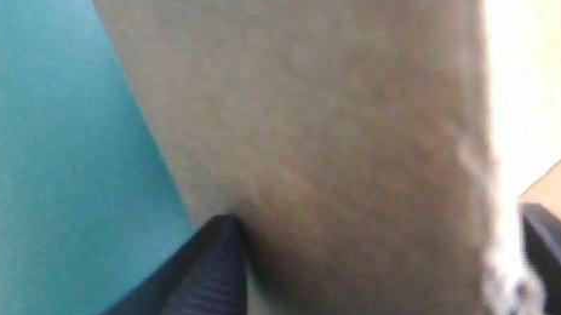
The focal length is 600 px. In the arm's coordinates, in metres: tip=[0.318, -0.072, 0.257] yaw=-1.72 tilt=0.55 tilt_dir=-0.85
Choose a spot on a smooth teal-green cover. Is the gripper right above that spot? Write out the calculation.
Smooth teal-green cover: pixel (86, 211)
Going straight down, the gripper lands at: (379, 253)
Offset right in the image ~ -0.064 m
Offset up in the image ~ -0.010 m, after correcting for the viewing angle (in raw pixels, the point is above the landing spot)
Image right, in the arm's axes = (cos(yaw), sin(yaw)) = (cos(-1.72), sin(-1.72)) = (-0.149, -0.989)
Image up, in the arm's axes = (-sin(yaw), cos(yaw)) = (0.989, -0.149)
Move = offset right * image right + offset up * image up = -0.064 * (-0.149, -0.989) + (-0.010) * (0.989, -0.149) = (0.000, 0.065) m
Goal = tip + move = (0.318, -0.072) + (0.000, 0.065) = (0.318, -0.007) m
Distance to move = sqrt(0.000**2 + 0.065**2) = 0.065 m
Lined up (within 0.02 m)? 0.065 >= 0.02, so no
